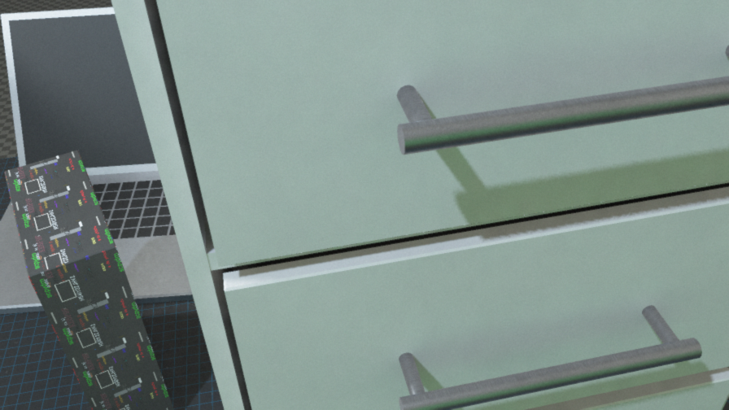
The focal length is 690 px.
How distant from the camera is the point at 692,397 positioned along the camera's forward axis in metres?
0.457

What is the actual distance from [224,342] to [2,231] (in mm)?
600

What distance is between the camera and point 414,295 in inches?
13.31

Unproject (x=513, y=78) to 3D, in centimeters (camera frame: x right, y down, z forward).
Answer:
(5.9, -5.0, 27.2)

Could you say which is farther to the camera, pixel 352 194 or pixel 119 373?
pixel 119 373

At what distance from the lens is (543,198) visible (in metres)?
0.316

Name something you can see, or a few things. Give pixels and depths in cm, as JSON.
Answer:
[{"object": "box", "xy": [84, 285], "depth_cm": 49.7}]

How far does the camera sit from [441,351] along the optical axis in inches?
14.55

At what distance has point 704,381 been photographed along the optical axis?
0.452 metres

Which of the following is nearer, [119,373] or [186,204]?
[186,204]

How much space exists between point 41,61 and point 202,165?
29.02 inches

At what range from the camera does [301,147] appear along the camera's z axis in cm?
27.1

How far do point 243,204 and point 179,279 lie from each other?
49.9cm

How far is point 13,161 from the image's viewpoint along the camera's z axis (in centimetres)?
96.1

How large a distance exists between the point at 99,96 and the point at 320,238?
0.696 meters

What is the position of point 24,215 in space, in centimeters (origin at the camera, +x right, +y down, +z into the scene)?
(-25.9, 0.8, 52.4)

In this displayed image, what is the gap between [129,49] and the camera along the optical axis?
24.4 cm

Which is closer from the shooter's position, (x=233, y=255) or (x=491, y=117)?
(x=491, y=117)
